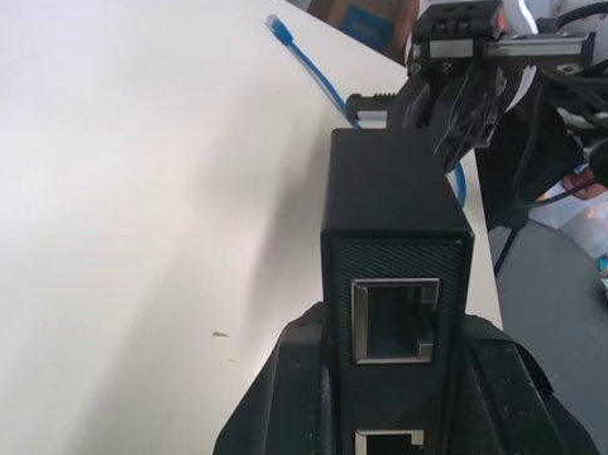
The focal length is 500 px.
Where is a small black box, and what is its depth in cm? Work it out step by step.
Position in the image: (396, 230)
Edge pixels: (326, 318), (462, 318)
Size in pixels = 462 − 326 = 136 px
True size ≈ 2.0 cm
Depth = focal length × true size ÷ size in pixels = 500 × 2.0 ÷ 136 = 7.4 cm
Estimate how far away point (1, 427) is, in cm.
15.7
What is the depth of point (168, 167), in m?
0.283
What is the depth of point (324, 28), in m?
0.590
